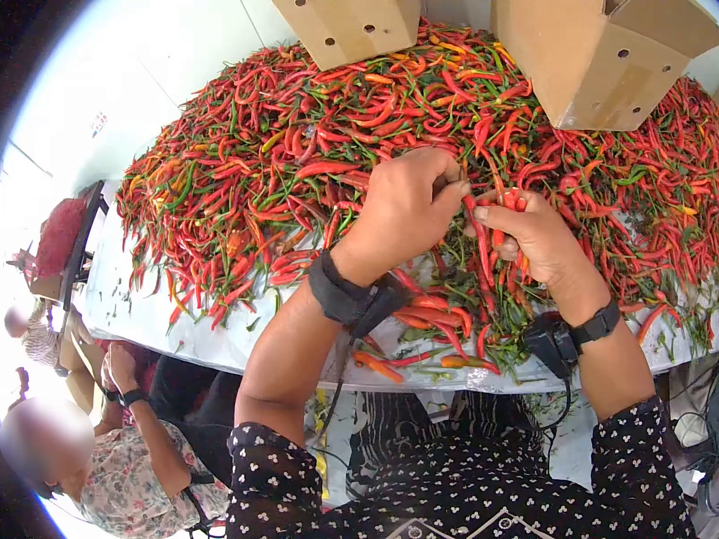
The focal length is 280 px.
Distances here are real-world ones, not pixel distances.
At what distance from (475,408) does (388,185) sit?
0.426 m

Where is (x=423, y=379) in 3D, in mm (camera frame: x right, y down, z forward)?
(65, 117, 270)

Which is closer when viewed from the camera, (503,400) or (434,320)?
(434,320)

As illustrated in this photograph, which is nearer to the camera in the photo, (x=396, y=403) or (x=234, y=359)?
(x=234, y=359)

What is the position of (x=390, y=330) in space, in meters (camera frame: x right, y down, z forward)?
(0.034, 0.067, 0.299)

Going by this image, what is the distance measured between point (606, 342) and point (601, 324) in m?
0.020

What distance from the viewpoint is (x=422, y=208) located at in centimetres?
19.7

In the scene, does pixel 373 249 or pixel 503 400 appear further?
pixel 503 400

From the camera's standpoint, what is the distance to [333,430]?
0.940m

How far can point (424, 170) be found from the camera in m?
0.194

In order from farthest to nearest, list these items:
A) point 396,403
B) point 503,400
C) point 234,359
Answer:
1. point 396,403
2. point 503,400
3. point 234,359

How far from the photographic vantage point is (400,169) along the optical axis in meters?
0.197

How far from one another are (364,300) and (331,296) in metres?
0.038

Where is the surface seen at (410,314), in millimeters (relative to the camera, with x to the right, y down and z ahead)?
(53, 47, 285)

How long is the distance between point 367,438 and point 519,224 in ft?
1.439

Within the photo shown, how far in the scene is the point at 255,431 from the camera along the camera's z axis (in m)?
0.211

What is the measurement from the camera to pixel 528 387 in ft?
0.789

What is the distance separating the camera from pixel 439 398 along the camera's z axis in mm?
892

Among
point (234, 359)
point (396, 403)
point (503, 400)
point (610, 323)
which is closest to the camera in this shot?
point (610, 323)

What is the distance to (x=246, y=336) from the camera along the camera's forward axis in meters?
0.346

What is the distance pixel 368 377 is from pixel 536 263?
0.208 m

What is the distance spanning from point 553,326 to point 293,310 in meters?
0.250

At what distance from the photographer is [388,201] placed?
202mm
